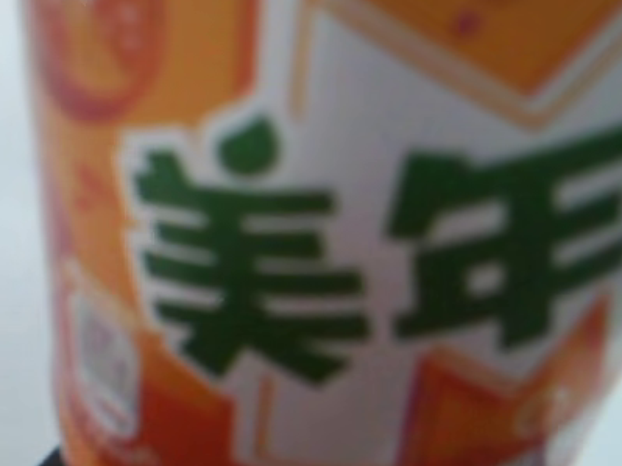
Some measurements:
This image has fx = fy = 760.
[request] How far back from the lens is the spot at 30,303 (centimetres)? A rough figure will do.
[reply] 25 centimetres
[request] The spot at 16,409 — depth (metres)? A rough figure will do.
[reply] 0.22 metres
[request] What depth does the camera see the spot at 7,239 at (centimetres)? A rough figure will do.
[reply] 28 centimetres
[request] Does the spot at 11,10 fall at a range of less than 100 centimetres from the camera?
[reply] Yep
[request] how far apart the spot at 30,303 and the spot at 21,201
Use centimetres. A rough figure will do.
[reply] 6 centimetres
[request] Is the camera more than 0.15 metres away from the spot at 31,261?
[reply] Yep
